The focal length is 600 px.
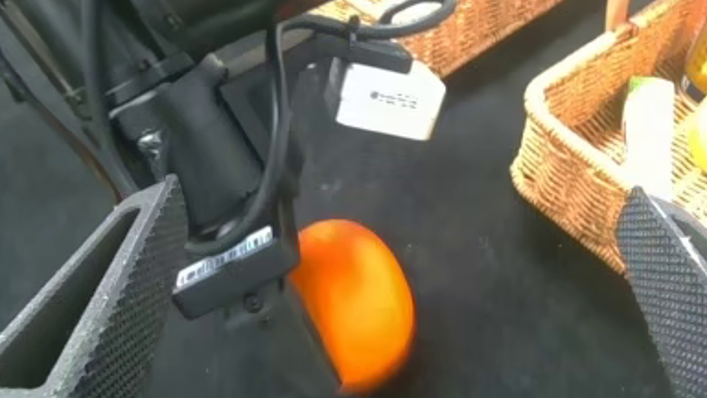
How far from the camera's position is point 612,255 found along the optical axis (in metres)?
0.336

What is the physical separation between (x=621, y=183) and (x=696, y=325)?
0.220 m

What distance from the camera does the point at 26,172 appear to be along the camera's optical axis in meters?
0.432

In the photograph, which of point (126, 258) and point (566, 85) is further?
point (566, 85)

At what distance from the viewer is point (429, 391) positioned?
30.7 centimetres

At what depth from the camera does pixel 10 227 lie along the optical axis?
15.86 inches

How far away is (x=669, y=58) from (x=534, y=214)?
170 mm

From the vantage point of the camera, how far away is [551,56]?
0.458m

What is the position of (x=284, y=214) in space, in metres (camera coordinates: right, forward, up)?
(-0.028, 0.247, -0.007)

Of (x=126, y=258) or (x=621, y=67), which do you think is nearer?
(x=126, y=258)

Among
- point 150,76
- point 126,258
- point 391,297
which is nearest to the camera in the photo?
point 126,258

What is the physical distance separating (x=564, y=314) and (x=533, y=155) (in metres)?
0.096

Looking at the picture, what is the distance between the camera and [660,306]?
0.357 feet

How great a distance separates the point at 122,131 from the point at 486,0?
29.6 cm

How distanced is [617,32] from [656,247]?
297 millimetres

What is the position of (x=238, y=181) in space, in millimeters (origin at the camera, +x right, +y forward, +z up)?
(-46, 242, 7)

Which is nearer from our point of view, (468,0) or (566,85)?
(566,85)

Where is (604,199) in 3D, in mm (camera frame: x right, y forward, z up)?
(133, 316, -1)

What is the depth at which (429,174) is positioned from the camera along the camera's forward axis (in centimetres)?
39.7

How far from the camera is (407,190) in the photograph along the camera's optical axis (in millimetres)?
390

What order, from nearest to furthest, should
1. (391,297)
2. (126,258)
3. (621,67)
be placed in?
(126,258), (391,297), (621,67)

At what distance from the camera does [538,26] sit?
0.480 meters

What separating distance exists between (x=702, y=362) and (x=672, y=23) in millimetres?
369
